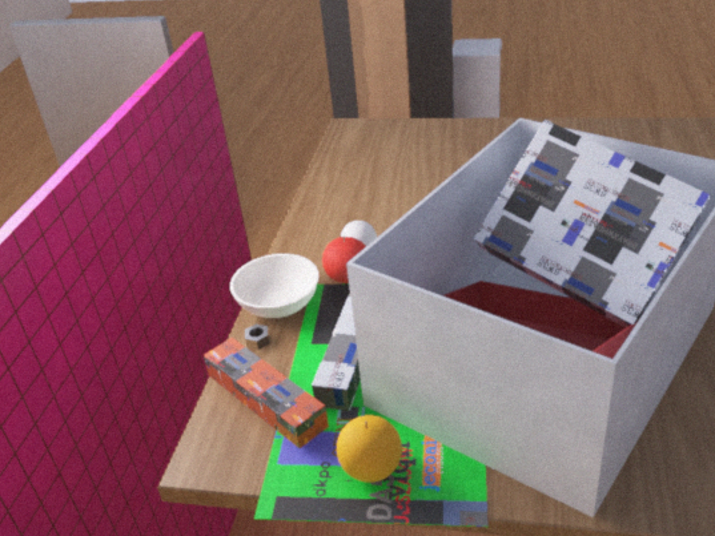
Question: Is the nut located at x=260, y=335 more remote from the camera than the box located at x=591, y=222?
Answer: yep

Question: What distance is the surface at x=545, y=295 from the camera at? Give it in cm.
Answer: 101.1 centimeters

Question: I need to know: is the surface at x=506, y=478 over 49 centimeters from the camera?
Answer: yep

